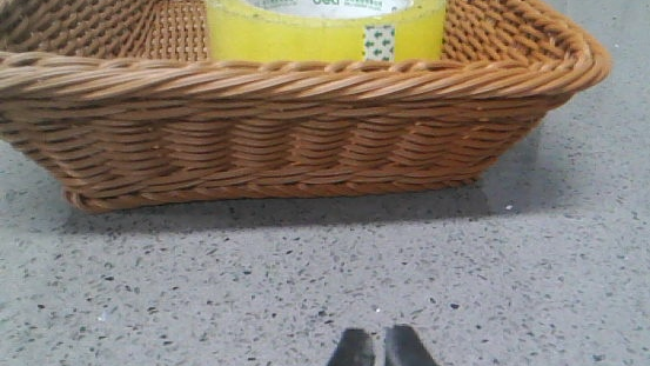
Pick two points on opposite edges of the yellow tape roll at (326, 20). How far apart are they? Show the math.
Real span ≈ 10.3 cm
Edge pixels: (207, 18), (444, 18)
Apparent span = 444 - 207 = 237 px
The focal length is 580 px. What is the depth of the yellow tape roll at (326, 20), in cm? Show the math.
Distance = focal length * real span / apparent span = 580 * 10.3 / 237 = 25.2 cm
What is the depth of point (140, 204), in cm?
22.7
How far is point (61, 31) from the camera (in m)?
0.273
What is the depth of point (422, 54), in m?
0.250
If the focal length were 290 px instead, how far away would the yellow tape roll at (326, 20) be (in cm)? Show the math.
Distance = focal length * real span / apparent span = 290 * 10.3 / 237 = 12.6 cm
